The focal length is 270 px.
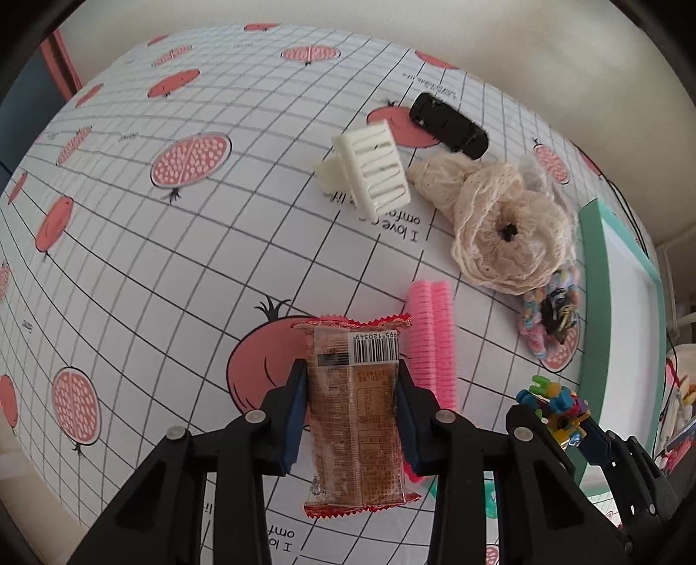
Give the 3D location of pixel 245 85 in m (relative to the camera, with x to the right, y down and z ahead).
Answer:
(-0.102, -0.212, 0.189)

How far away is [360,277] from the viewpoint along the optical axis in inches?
5.95

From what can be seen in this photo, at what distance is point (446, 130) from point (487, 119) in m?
0.10

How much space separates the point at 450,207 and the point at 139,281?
20.3 cm

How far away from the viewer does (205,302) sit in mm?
135

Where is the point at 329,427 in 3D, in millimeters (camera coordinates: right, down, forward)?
(-8, 52, 99)

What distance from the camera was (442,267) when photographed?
0.524 ft

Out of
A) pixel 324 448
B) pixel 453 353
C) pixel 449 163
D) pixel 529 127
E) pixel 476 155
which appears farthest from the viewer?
pixel 529 127

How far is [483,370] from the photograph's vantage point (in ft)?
0.48

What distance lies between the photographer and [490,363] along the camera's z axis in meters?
0.15

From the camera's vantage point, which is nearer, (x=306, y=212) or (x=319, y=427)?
(x=319, y=427)

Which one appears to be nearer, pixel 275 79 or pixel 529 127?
pixel 275 79

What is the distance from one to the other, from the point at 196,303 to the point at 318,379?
8.6 cm

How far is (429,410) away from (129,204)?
232 millimetres

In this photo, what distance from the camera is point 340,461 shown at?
0.10 meters

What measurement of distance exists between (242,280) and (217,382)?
58mm

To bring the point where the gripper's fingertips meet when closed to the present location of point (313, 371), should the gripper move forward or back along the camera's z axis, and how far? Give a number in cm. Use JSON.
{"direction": "back", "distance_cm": 2.6}

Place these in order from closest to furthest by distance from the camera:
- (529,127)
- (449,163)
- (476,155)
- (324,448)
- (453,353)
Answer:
(324,448) < (453,353) < (449,163) < (476,155) < (529,127)

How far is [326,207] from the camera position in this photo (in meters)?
0.16

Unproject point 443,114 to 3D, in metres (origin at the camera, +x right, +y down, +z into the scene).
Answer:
(0.078, -0.151, 0.170)

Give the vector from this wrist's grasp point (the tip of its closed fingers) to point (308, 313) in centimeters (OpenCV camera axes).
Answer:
(-2.1, -2.7, 1.1)

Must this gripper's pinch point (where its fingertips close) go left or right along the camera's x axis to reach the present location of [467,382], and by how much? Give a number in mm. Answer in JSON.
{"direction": "right", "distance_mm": 72}

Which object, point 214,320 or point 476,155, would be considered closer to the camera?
point 214,320

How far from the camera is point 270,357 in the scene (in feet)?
0.44

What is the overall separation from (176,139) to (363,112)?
164 mm

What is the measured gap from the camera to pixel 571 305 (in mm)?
129

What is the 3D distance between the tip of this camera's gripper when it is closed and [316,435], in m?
0.04
